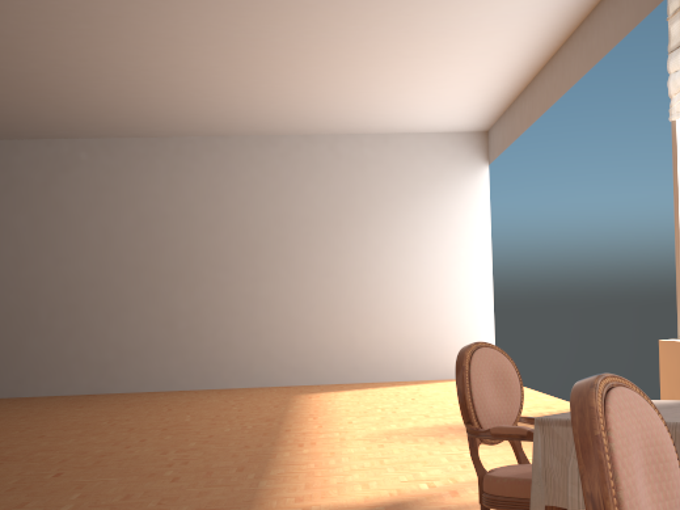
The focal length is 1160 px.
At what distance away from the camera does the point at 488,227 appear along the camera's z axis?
18842 millimetres

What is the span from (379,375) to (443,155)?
12.2 ft

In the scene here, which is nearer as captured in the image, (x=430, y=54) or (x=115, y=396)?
(x=430, y=54)

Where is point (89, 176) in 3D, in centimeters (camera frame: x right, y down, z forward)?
(-388, -121, 1880)

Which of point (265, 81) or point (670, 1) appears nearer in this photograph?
point (670, 1)

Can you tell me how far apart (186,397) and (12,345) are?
139 inches

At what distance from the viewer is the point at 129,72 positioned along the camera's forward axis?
14075mm

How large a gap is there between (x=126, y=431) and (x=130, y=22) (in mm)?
4008

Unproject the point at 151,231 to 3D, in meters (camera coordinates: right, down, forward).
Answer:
(-2.94, -0.35, 18.77)

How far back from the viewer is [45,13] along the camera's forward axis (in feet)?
37.5

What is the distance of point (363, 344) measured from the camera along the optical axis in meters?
18.7

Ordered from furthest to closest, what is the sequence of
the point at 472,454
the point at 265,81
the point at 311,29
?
the point at 265,81
the point at 311,29
the point at 472,454

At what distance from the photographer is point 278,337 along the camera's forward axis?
18694mm

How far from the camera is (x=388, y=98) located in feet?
52.4

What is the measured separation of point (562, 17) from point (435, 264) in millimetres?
7497

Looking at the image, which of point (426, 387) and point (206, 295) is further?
point (206, 295)

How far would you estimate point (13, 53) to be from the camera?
13008 mm

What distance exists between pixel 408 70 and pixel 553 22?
2.58m

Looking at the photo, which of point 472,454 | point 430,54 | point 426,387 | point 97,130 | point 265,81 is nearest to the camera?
point 472,454

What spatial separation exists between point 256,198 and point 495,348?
1432 cm

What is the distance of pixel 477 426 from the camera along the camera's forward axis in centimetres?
446

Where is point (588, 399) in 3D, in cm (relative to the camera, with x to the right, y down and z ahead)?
(41, 23, 186)

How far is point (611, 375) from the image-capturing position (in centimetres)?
198
